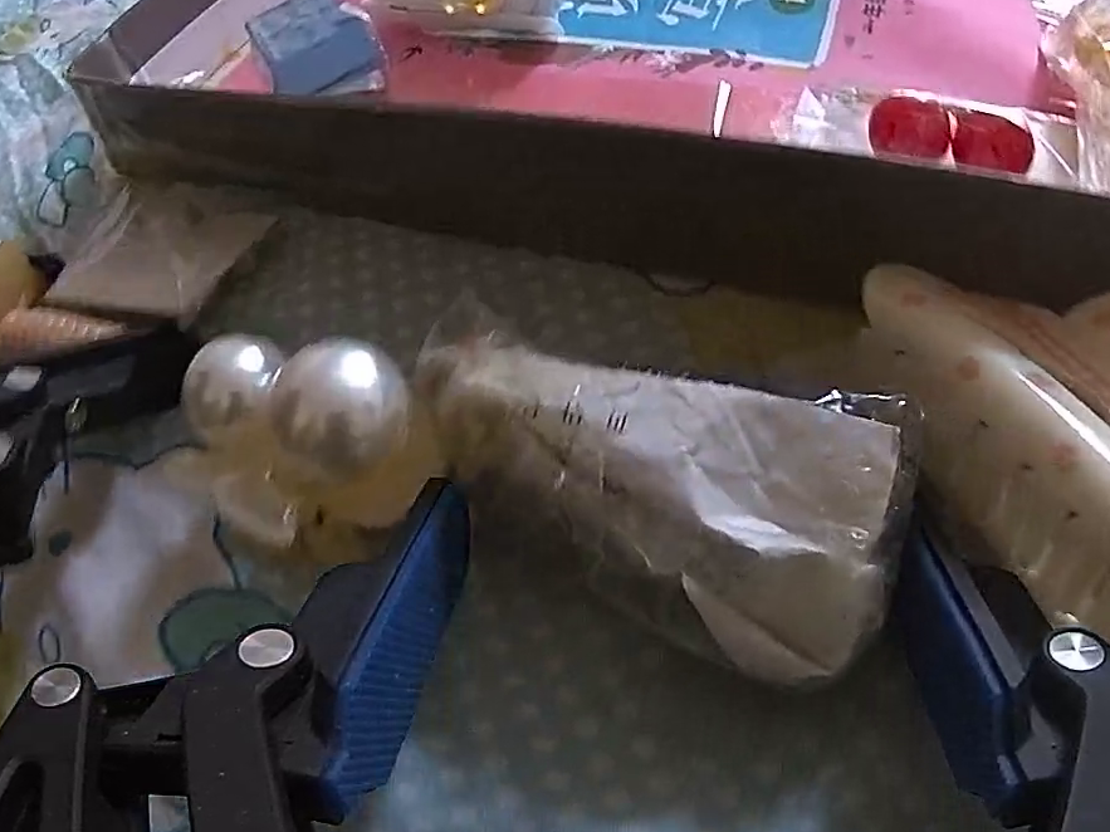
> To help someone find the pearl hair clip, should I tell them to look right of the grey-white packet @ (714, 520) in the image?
no
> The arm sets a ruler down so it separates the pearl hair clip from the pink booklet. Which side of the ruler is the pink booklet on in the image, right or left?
right
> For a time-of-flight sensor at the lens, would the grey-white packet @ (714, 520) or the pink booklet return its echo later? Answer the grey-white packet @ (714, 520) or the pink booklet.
the pink booklet
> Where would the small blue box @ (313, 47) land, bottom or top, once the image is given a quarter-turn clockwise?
top
